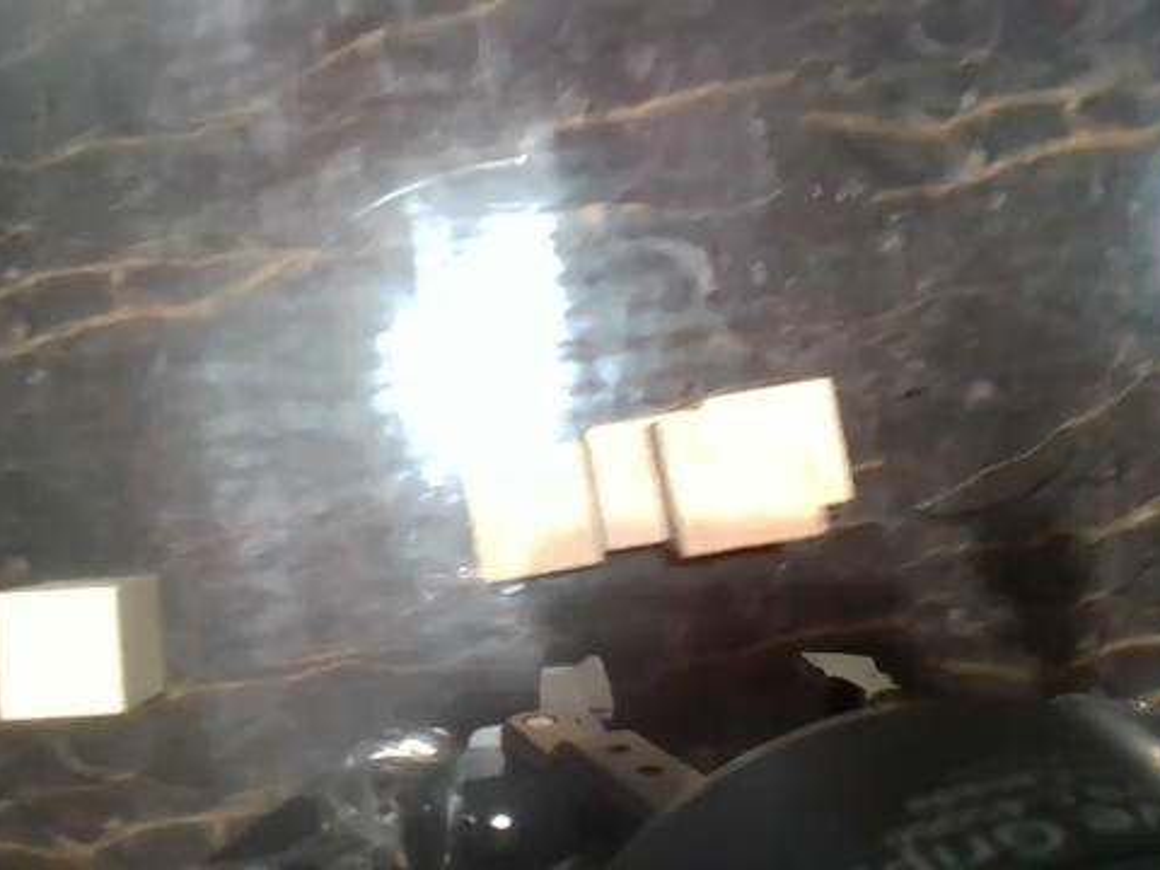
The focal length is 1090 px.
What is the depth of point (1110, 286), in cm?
28.0
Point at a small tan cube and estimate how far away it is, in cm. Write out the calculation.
Pixel: (78, 665)
Edge pixels: (72, 580), (81, 715)
Size in pixels = √((81 - 72)² + (715 - 580)²) = 135 px
True size ≈ 3.1 cm
Distance from the camera = focal length · true size / size in pixels = 1090 · 3.1 / 135 = 25.0 cm
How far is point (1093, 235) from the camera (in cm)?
28.1
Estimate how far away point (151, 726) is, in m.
0.281
